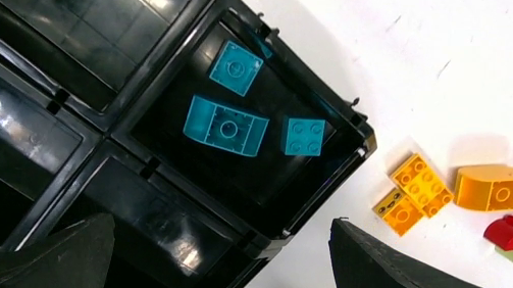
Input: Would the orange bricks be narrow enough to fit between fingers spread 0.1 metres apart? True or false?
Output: true
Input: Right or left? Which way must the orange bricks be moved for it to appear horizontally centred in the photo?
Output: left
